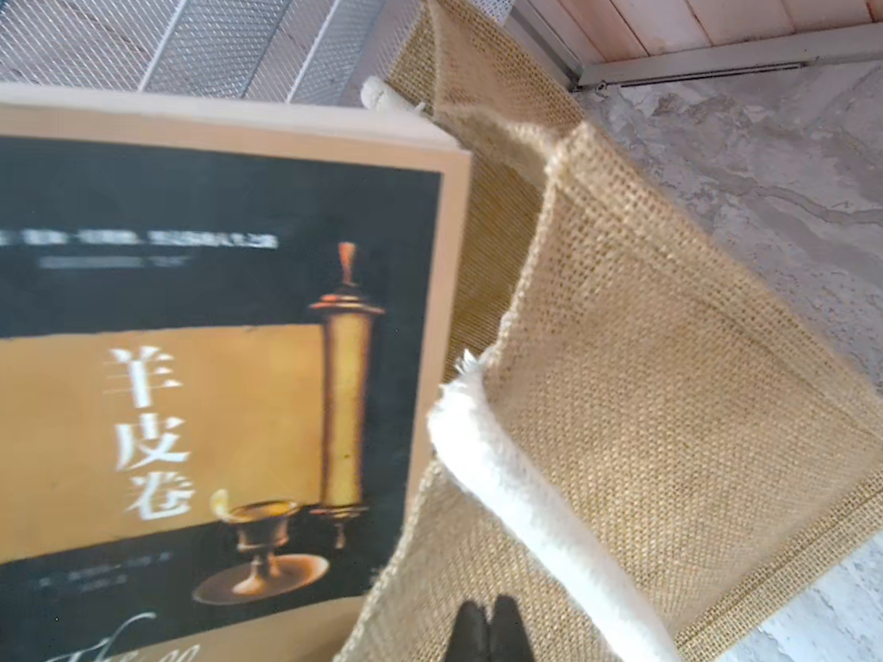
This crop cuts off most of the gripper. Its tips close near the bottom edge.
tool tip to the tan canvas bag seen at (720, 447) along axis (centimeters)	7.2
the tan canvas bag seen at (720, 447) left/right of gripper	right
